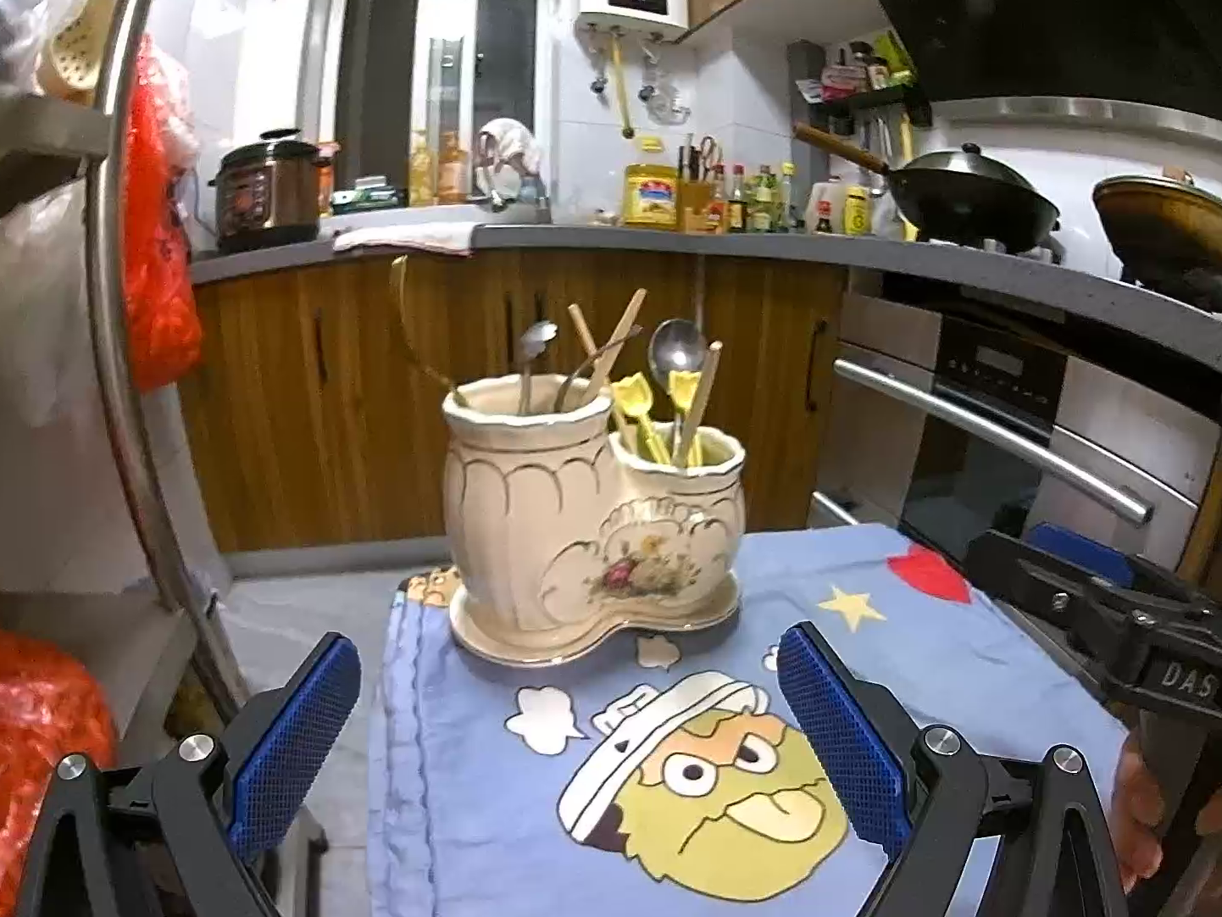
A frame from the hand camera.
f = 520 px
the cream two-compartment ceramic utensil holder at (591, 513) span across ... 163 mm
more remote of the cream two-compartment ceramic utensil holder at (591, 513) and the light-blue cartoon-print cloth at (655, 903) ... The cream two-compartment ceramic utensil holder
